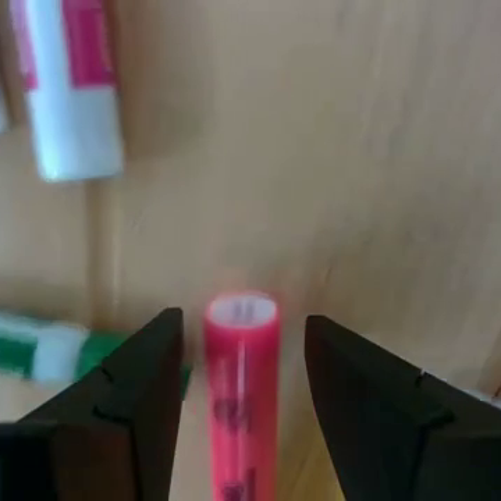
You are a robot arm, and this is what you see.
Please state the horizontal and vertical adjustment that aligns the gripper's axis with the pink marker @ [241, 383].
=> 0.1in to the left, 0.4in down
